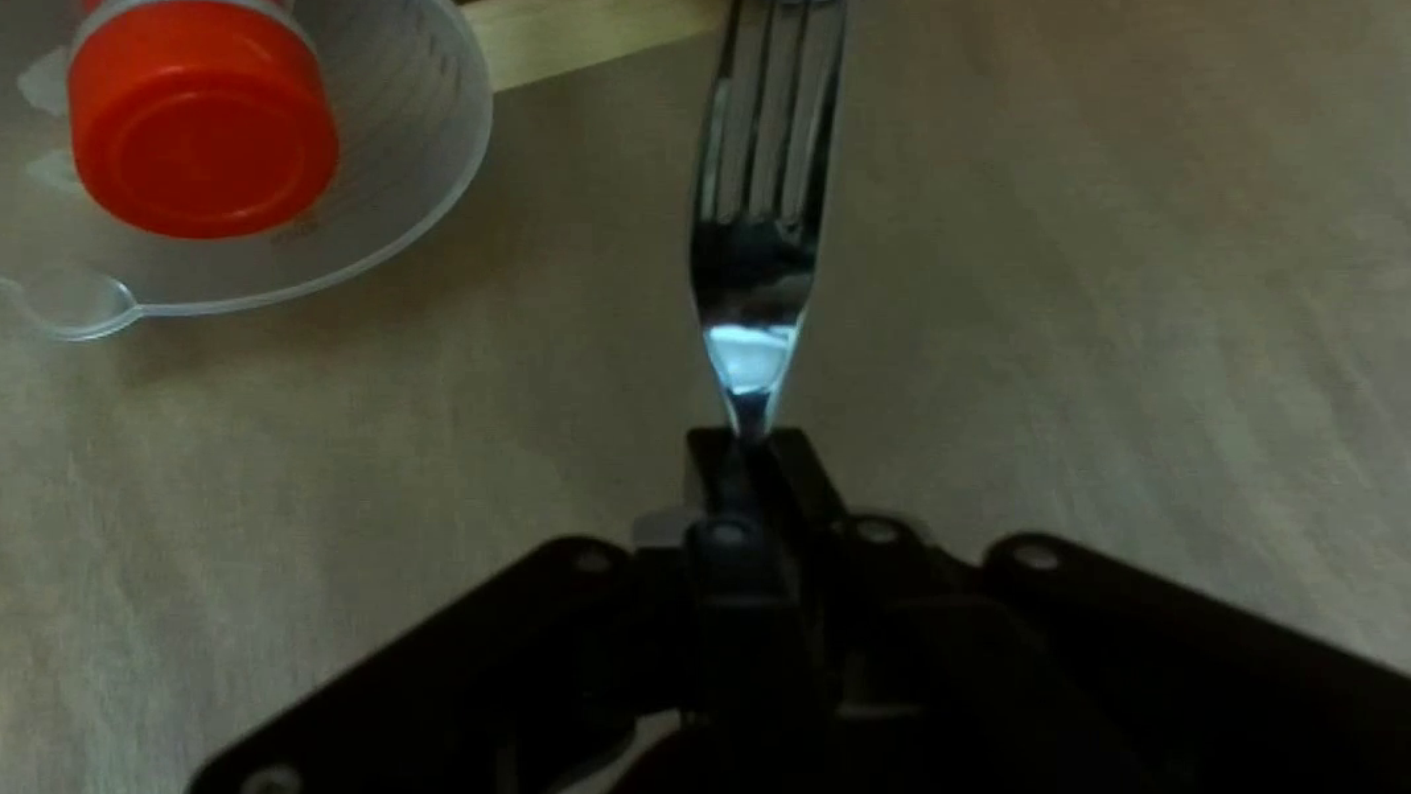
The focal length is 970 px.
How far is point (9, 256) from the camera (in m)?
0.241
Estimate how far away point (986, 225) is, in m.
0.306
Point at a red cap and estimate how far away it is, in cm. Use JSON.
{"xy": [204, 127], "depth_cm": 19.8}
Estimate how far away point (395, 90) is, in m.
0.260
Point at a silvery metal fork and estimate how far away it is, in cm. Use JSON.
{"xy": [744, 336], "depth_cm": 16.9}
